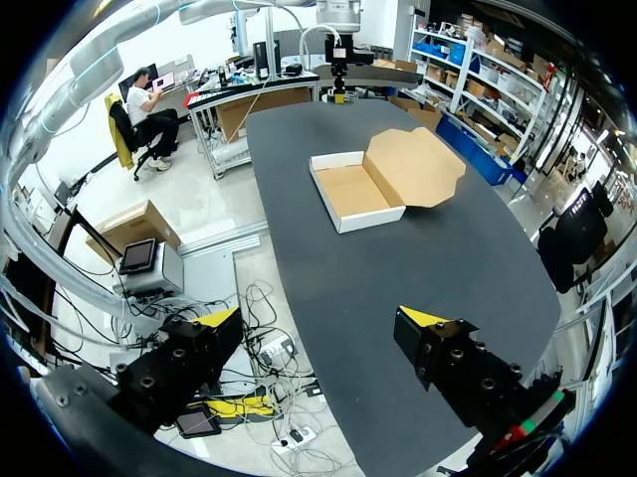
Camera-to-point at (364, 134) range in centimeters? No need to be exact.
~62 centimeters
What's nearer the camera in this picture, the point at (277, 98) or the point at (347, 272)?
The point at (347, 272)
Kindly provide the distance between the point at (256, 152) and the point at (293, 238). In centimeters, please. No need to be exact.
~32 centimeters
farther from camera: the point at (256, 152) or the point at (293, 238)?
The point at (256, 152)
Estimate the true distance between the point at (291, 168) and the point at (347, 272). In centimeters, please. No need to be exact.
~30 centimeters
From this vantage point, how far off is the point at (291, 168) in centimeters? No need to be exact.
~50 centimeters
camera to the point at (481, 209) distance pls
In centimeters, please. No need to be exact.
~45 centimeters
